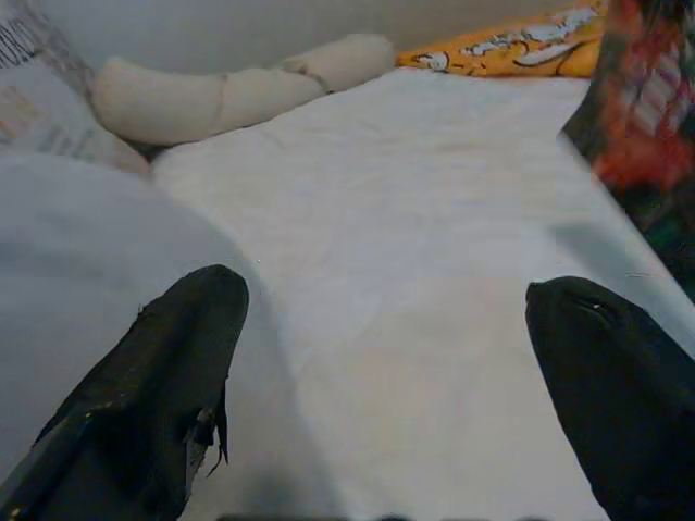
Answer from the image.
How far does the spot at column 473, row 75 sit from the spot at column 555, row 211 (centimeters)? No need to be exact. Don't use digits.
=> sixty centimetres
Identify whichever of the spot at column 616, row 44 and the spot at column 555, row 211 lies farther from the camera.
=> the spot at column 555, row 211
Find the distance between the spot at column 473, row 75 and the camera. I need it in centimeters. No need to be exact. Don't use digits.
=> ninety-seven centimetres
